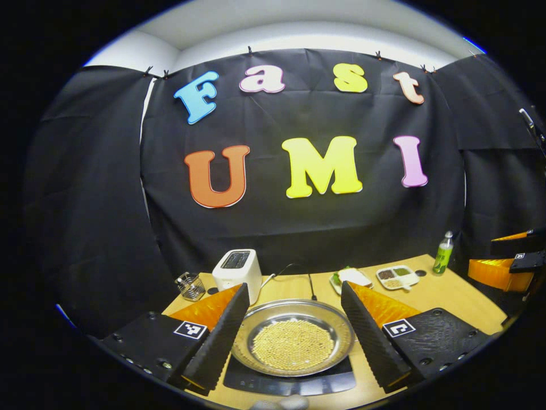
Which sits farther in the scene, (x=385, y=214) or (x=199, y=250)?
(x=199, y=250)

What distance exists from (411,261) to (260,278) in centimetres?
71.7

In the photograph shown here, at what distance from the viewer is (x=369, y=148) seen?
0.736 metres

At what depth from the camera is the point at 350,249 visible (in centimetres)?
80.8

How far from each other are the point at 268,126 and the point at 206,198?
474 mm

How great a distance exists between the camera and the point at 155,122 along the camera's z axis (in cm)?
76.6

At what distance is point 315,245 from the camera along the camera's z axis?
0.822 m

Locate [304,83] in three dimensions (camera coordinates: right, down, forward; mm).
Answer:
(131, -689, 711)

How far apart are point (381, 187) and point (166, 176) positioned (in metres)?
1.060

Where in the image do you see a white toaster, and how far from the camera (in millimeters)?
(236, 268), 574 millimeters

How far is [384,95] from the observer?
65.9cm

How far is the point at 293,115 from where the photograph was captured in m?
0.751

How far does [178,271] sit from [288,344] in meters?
0.796

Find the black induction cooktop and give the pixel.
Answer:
(290, 380)

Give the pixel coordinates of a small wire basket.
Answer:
[190,286]

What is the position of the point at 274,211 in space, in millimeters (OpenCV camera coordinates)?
(8, 34, 820)

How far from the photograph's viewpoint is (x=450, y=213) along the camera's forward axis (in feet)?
2.272

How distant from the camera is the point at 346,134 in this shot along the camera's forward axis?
74.5 centimetres
